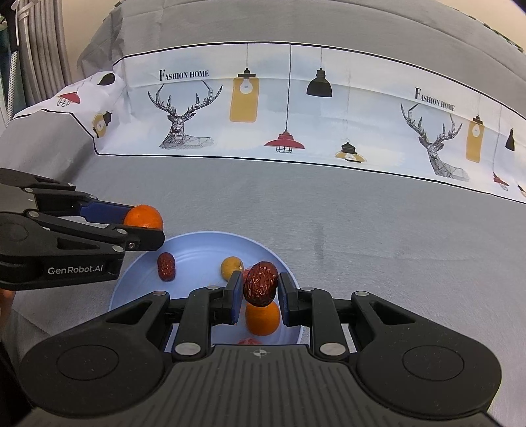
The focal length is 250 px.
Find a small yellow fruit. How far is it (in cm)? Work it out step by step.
Pixel: (229, 261)
Endpoints: (221, 273), (240, 260)
Span in pixels = sqrt((240 - 221)^2 + (273 - 260)^2) = 23 px
True span ≈ 2.6 cm
Distance = focal length * true span / span in pixels = 250 * 2.6 / 23 = 28.3 cm
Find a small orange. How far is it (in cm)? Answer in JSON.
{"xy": [143, 215], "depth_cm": 18.8}
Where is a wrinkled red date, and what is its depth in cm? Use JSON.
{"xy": [165, 261], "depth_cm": 26.5}
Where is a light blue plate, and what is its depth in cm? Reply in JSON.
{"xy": [200, 254], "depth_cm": 29.2}
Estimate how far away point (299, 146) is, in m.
0.496
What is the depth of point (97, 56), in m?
0.526
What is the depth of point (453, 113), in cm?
43.9
